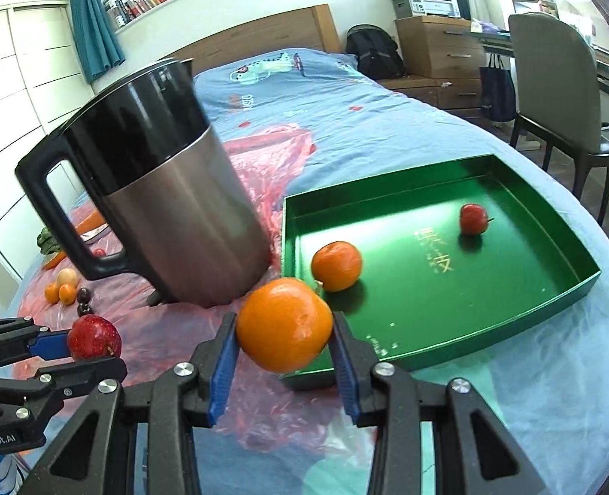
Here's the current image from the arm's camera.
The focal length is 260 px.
(1) As seen in the photo, which lies farther from the camera: the point at x=67, y=338 or the point at x=388, y=108? Answer in a sentence.
Solution: The point at x=388, y=108, it's more distant.
(2) how far away is the point at x=211, y=57 from the camera in this shot
Tell me briefly.
Solution: About 133.2 centimeters from the camera.
(3) Along the viewing direction, how far away is the point at x=227, y=176? Answer in a sentence.
Solution: I'd estimate 23.2 centimeters.
(4) Tell me the distance from the viewpoint to the point at x=394, y=200. Tell me briefly.
Solution: 30.8 centimeters from the camera.
